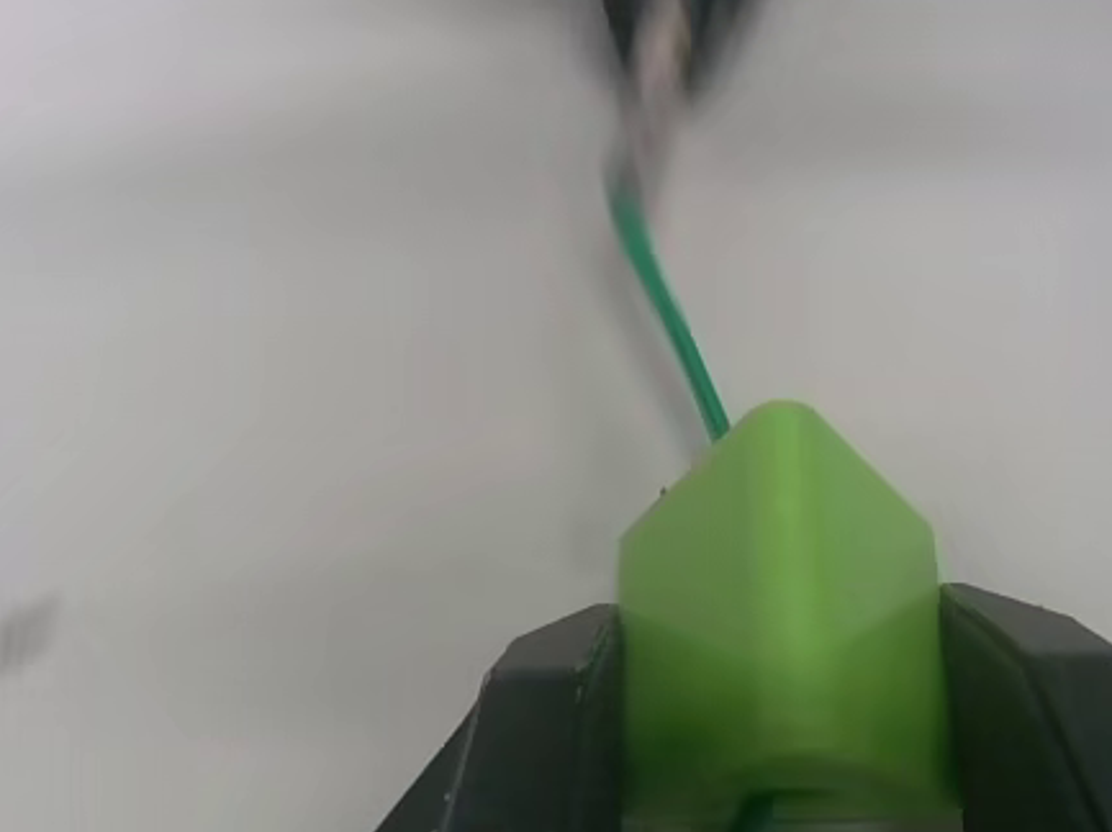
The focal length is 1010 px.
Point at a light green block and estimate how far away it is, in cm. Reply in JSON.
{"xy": [779, 581], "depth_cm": 8.1}
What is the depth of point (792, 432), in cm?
9.1
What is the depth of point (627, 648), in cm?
9.0
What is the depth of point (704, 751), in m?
0.078
